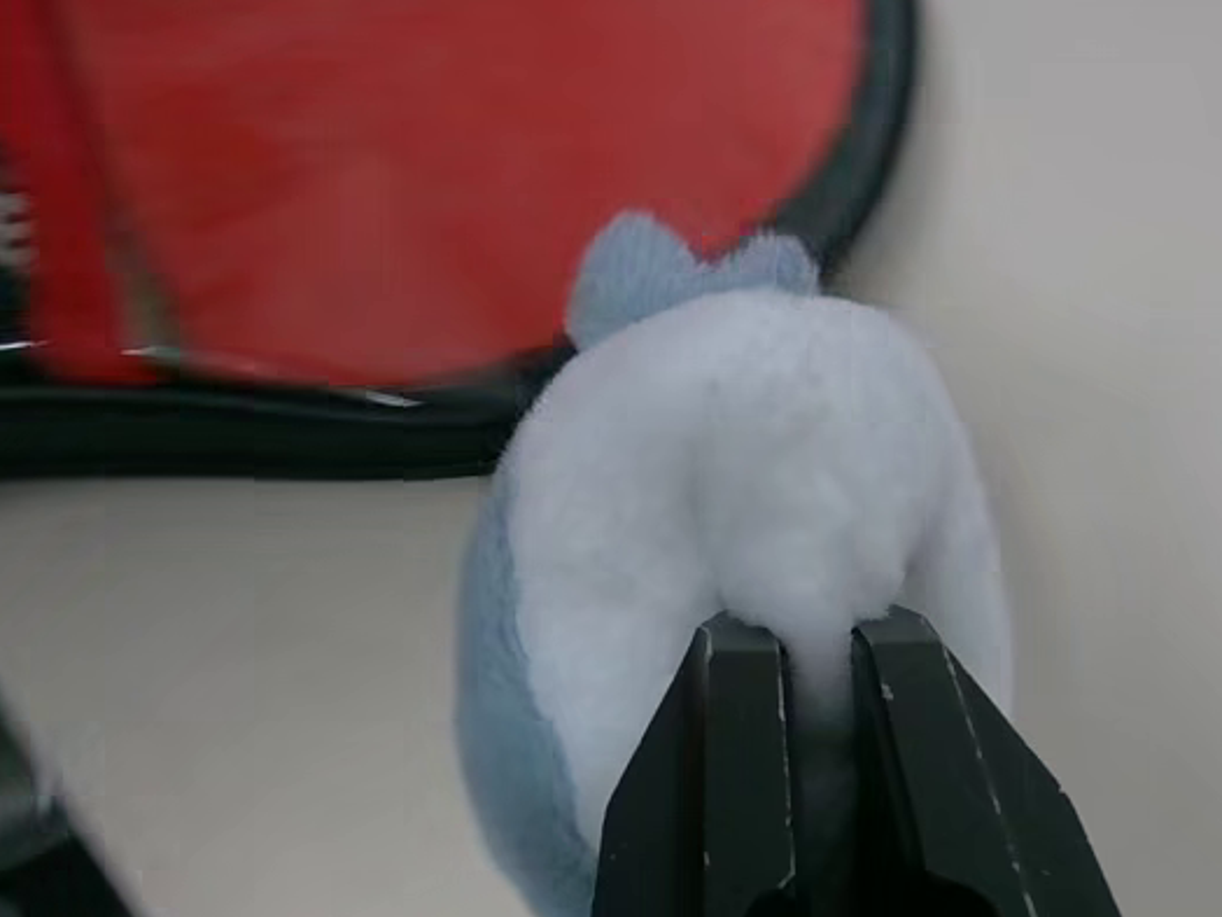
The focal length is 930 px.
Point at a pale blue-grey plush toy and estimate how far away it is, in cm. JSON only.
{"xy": [745, 451], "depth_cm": 9.2}
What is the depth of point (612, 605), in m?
0.10
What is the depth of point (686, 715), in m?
0.08
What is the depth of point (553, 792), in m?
0.10
